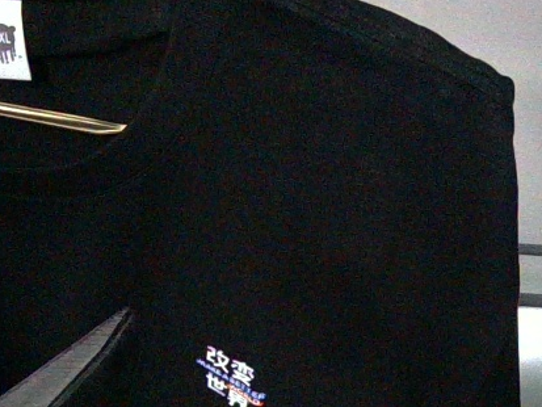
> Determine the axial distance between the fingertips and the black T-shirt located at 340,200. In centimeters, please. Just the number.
12.7
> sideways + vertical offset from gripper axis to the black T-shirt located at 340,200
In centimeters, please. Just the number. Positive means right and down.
0.9, 3.2
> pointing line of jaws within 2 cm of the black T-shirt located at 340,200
no
